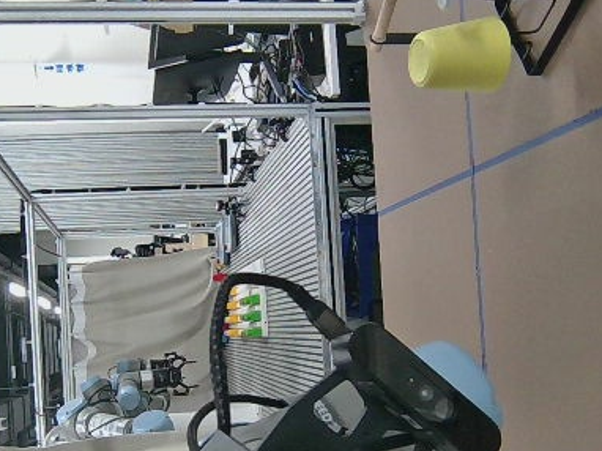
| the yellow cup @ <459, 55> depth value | 28.9 inches |
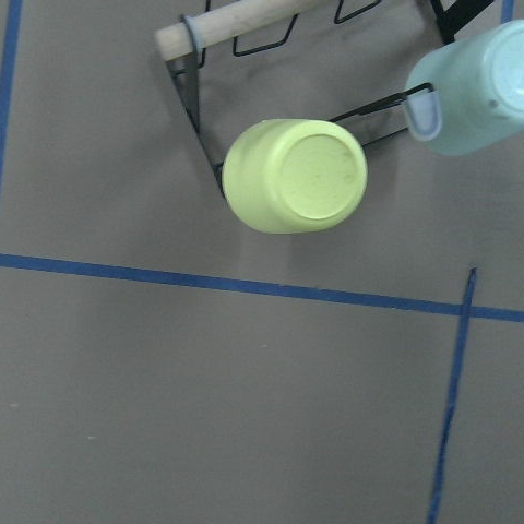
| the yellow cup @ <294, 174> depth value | 10.3 inches |
